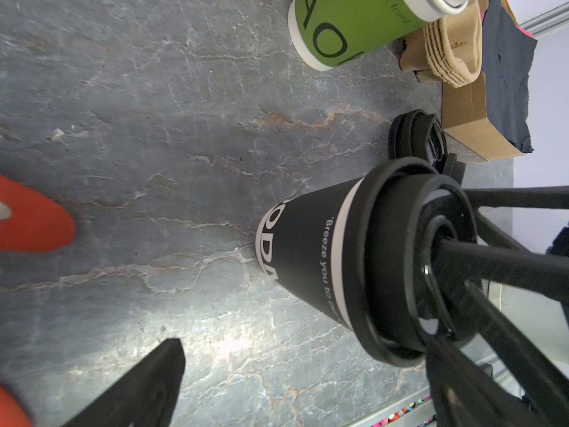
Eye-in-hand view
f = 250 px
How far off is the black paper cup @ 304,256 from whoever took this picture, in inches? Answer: 4.6 inches.
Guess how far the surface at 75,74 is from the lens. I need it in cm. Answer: 13.6 centimetres.
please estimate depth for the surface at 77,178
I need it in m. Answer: 0.136 metres.
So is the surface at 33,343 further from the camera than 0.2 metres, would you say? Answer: No.
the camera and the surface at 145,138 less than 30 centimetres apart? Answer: Yes.
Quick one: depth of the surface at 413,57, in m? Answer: 0.290 metres.
